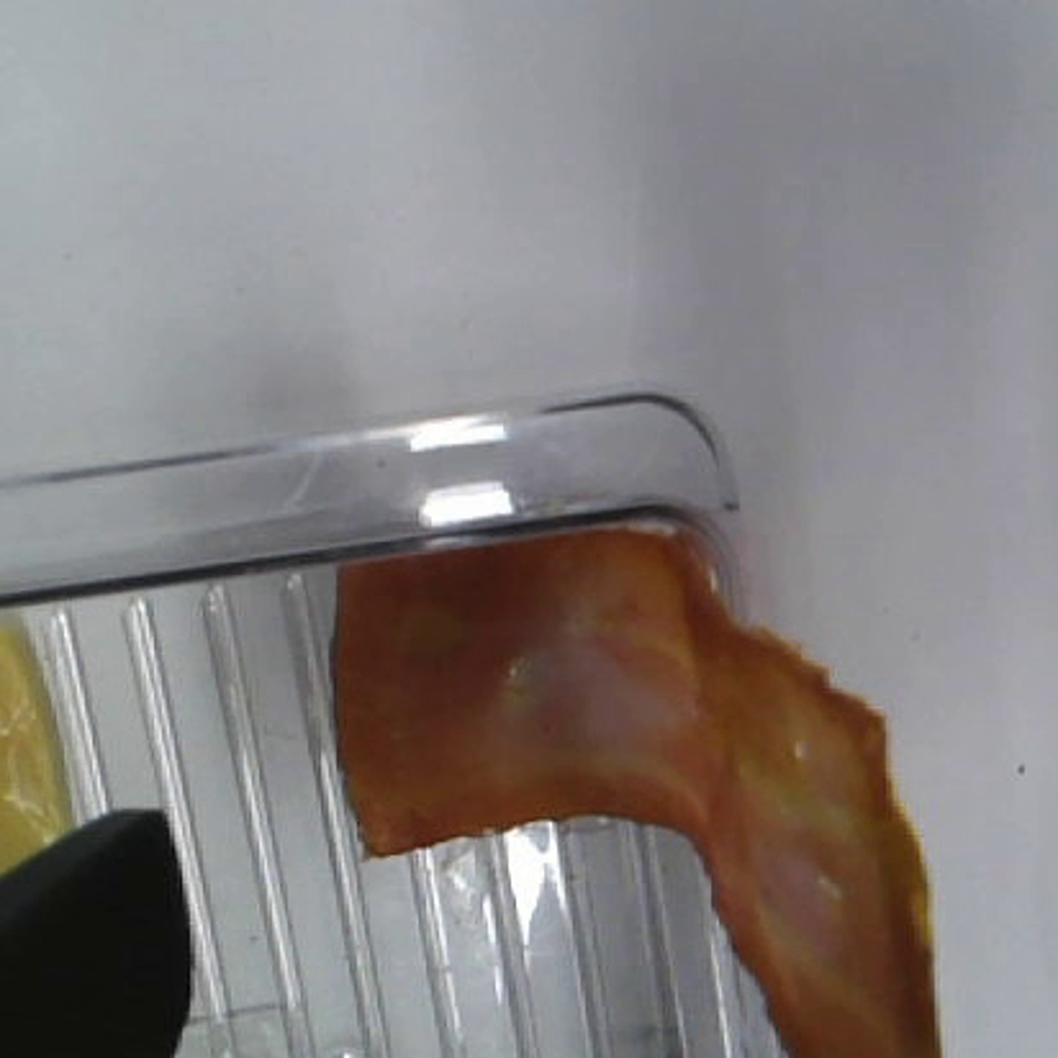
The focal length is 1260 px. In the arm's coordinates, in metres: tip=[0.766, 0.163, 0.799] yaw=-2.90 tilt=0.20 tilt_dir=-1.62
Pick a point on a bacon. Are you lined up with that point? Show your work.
Bacon: at (571, 674)
Going straight down, the gripper lands at: (660, 705)
Offset right in the image ≈ -0.012 m
Offset up in the image ≈ 0.004 m
Image right, in the arm's axes = (cos(yaw), sin(yaw)) = (cos(-2.90), sin(-2.90)) = (-0.971, -0.239)
Image up, in the arm's axes = (-sin(yaw), cos(yaw)) = (0.239, -0.971)
Move = offset right × image right + offset up × image up = -0.012 × (-0.971, -0.239) + 0.004 × (0.239, -0.971) = (0.013, -0.001) m
Target = tip + move = (0.766, 0.163) + (0.013, -0.001) = (0.779, 0.162) m
Distance to move = √(0.013² + (-0.001)²) = 0.013 m
Lined up (within 0.02 m)? 0.013 < 0.02, so yes
